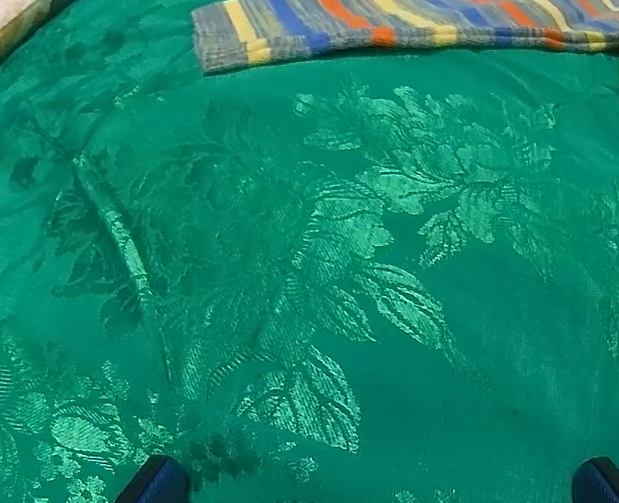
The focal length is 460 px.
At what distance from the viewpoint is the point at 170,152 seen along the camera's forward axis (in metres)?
0.171

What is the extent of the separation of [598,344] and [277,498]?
0.092m

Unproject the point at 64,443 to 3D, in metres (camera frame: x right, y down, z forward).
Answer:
(-0.069, 0.048, 0.106)

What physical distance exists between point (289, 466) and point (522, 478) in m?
0.054

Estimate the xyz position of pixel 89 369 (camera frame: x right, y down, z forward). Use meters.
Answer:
(-0.064, 0.031, 0.119)

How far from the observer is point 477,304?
0.383 ft

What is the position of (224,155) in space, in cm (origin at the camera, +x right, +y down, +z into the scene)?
(-3.1, -3.5, 16.5)

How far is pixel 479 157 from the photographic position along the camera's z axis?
152 millimetres

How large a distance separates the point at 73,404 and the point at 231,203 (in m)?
0.079

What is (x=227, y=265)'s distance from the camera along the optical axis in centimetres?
13.5

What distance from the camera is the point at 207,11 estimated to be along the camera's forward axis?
0.852ft

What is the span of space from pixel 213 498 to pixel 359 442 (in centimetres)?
3.7

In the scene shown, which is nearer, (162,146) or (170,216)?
(170,216)

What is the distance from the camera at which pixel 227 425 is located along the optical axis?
105 mm

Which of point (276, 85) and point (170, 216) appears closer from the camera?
point (170, 216)

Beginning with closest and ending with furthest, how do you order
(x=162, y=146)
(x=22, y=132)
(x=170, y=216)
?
(x=170, y=216) → (x=162, y=146) → (x=22, y=132)

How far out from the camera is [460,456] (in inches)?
3.64

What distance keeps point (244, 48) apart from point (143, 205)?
0.310ft

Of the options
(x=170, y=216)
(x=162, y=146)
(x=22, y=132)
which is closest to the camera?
(x=170, y=216)

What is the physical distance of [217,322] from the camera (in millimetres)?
123

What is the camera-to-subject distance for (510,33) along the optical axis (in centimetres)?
19.8

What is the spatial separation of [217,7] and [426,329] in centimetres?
24.6

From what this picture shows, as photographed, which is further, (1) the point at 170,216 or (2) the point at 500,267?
(1) the point at 170,216
